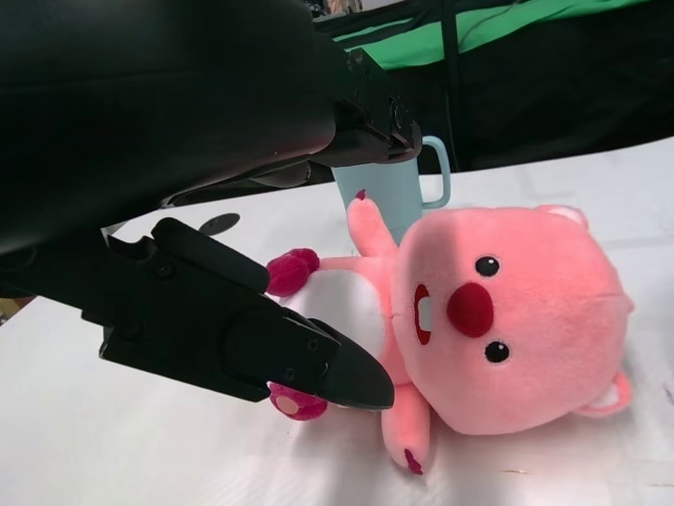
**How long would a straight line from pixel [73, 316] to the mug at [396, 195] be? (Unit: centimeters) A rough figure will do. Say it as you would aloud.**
thirty-five centimetres

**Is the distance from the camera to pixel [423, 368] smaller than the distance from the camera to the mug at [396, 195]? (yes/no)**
yes

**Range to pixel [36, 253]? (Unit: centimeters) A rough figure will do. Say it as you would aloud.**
seven centimetres

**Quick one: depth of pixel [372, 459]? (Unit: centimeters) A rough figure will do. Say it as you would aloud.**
twenty-three centimetres

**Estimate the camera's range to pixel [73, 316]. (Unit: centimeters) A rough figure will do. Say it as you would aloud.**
forty-two centimetres

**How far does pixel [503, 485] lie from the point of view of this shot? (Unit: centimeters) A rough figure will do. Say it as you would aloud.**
twenty centimetres

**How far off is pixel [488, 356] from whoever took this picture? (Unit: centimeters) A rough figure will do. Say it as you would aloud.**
eighteen centimetres

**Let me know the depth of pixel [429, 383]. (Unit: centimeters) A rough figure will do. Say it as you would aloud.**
eighteen centimetres

